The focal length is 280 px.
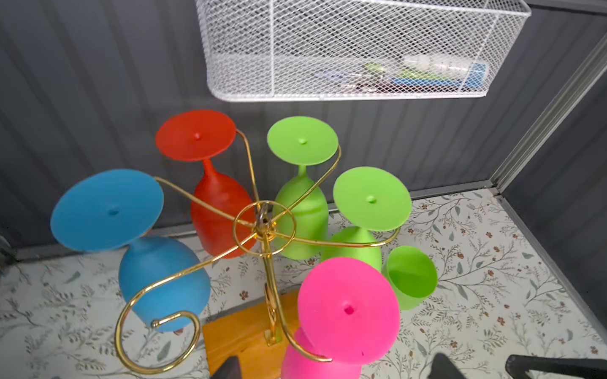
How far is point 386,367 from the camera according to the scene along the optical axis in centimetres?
47.7

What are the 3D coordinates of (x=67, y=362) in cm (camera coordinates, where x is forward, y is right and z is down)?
(47.1, -36.2, 25.4)

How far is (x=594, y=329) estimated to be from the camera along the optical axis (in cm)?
53.1

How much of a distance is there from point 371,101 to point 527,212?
604 mm

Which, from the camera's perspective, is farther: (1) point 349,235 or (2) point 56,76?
(2) point 56,76

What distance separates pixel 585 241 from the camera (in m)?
0.610

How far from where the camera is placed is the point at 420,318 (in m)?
0.534

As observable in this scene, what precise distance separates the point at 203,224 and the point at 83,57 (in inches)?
9.87

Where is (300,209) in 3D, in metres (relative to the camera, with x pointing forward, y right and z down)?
(0.354, -0.001, 0.025)

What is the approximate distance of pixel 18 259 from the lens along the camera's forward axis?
1.923ft

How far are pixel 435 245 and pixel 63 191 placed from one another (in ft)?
2.437

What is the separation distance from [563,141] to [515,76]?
243mm

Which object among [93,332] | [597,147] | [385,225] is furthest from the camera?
[597,147]

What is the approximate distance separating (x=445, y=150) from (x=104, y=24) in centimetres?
67.8

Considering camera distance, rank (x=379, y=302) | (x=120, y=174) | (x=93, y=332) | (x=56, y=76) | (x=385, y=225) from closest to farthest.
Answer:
1. (x=379, y=302)
2. (x=385, y=225)
3. (x=120, y=174)
4. (x=56, y=76)
5. (x=93, y=332)

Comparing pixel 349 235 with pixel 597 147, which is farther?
pixel 597 147

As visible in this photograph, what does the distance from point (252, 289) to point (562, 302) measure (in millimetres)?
688

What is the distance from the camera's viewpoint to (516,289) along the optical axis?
58.2 centimetres

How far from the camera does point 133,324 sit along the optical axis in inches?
20.04

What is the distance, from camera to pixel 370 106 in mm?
551

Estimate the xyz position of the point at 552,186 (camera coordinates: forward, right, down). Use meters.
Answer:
(0.681, 0.660, -0.008)

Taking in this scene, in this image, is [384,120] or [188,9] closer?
[188,9]

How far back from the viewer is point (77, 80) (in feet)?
1.382
